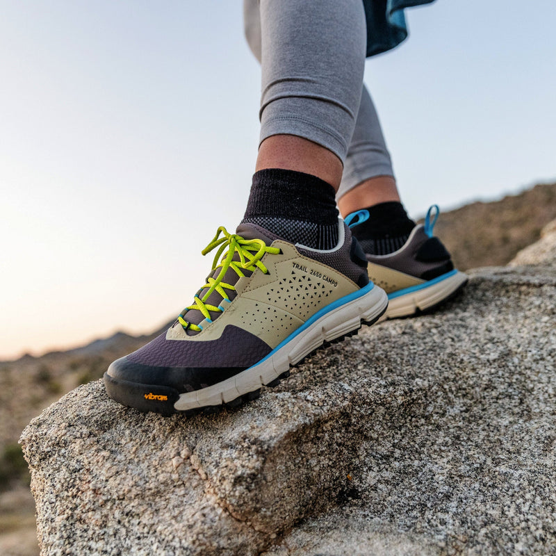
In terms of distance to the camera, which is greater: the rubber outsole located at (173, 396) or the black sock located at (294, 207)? The black sock is further away.
